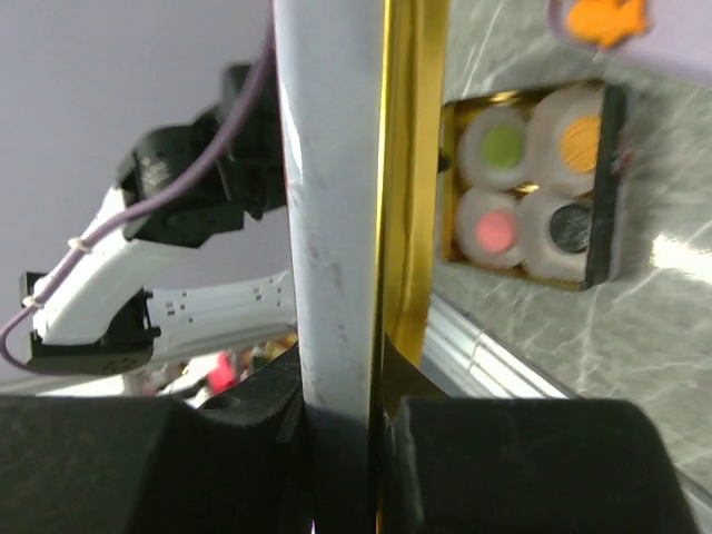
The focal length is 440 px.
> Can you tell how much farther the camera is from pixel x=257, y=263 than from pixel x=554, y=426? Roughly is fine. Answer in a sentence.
The distance from the camera to pixel x=257, y=263 minus the distance to pixel x=554, y=426 comes out to 870 mm.
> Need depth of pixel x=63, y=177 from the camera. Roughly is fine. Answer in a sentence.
The estimated depth of pixel x=63, y=177 from the camera is 655 mm.
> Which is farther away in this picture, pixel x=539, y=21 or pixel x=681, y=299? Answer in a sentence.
Measured from the camera, the farther of pixel x=539, y=21 and pixel x=681, y=299 is pixel x=539, y=21.
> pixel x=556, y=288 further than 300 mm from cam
yes
